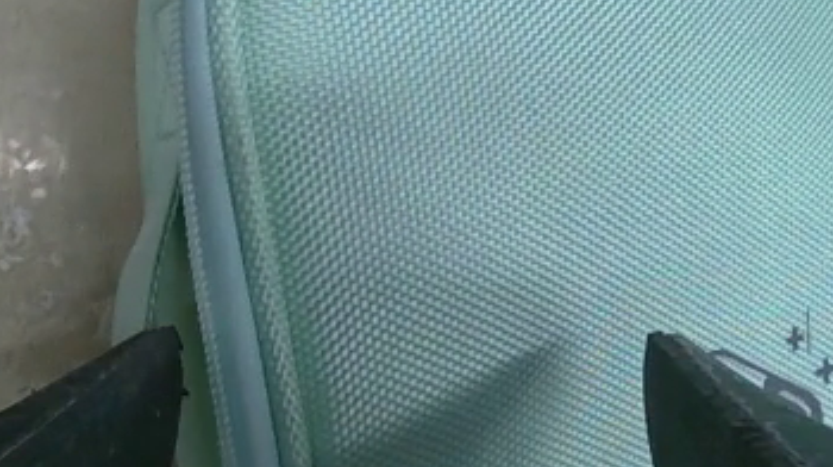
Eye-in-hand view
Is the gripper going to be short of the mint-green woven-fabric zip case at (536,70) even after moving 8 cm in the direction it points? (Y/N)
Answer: N
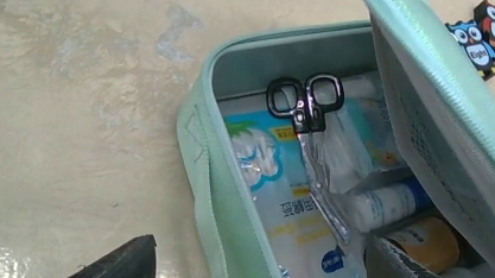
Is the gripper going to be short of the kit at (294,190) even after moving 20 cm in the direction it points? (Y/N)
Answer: N
